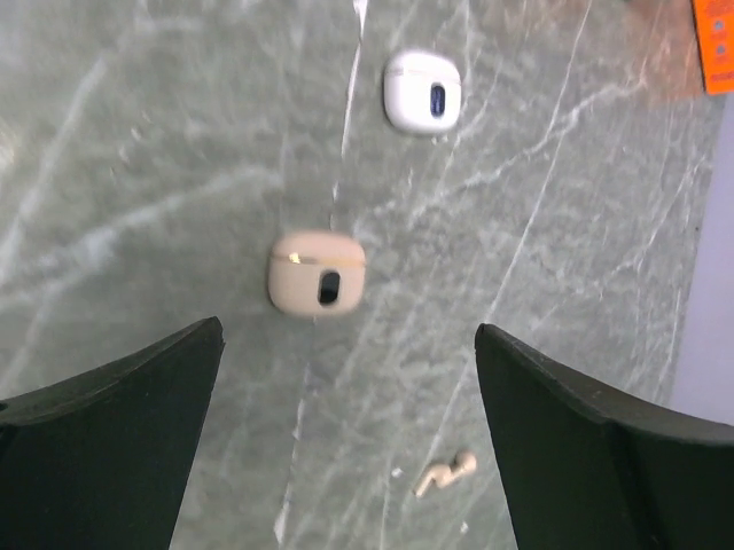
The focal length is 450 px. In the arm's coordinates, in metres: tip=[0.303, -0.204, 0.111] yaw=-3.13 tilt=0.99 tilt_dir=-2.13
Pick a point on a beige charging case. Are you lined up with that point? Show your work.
Beige charging case: pixel (317, 266)
Going straight down, the gripper lands at: (231, 295)
Offset right in the image ~ 0.034 m
Offset up in the image ~ 0.016 m
Image right, in the arm's axes = (cos(yaw), sin(yaw)) = (cos(-3.13), sin(-3.13)) = (-1.000, -0.012)
Image up, in the arm's axes = (-sin(yaw), cos(yaw)) = (0.012, -1.000)
Move = offset right * image right + offset up * image up = 0.034 * (-1.000, -0.012) + 0.016 * (0.012, -1.000) = (-0.034, -0.016) m
New position = tip + move = (0.303, -0.204) + (-0.034, -0.016) = (0.269, -0.220) m
Distance to move = sqrt((-0.034)**2 + (-0.016)**2) = 0.038 m
Lined up (within 0.02 m)? 0.038 >= 0.02, so no
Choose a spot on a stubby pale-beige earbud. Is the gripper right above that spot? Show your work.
Stubby pale-beige earbud: pixel (442, 474)
Going straight down, the gripper lands at: (231, 295)
Offset right in the image ~ 0.151 m
Offset up in the image ~ -0.143 m
Image right, in the arm's axes = (cos(yaw), sin(yaw)) = (cos(-3.13), sin(-3.13)) = (-1.000, -0.012)
Image up, in the arm's axes = (-sin(yaw), cos(yaw)) = (0.012, -1.000)
Move = offset right * image right + offset up * image up = 0.151 * (-1.000, -0.012) + (-0.143) * (0.012, -1.000) = (-0.153, 0.141) m
New position = tip + move = (0.303, -0.204) + (-0.153, 0.141) = (0.150, -0.063) m
Distance to move = sqrt((-0.153)**2 + 0.141**2) = 0.208 m
Lined up (within 0.02 m)? 0.208 >= 0.02, so no
